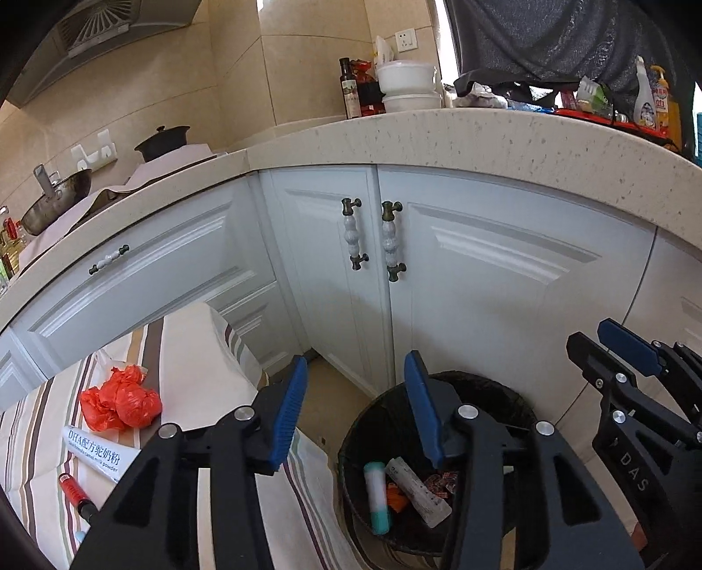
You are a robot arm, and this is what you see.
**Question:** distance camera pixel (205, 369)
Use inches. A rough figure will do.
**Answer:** about 9 inches

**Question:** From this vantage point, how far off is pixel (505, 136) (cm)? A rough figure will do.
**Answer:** about 17 centimeters

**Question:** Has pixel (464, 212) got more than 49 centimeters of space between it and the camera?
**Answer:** no

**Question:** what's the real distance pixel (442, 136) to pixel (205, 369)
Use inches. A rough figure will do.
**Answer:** about 12 inches

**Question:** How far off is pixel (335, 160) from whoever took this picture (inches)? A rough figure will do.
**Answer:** about 14 inches

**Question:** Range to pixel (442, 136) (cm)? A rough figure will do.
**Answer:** about 21 centimeters

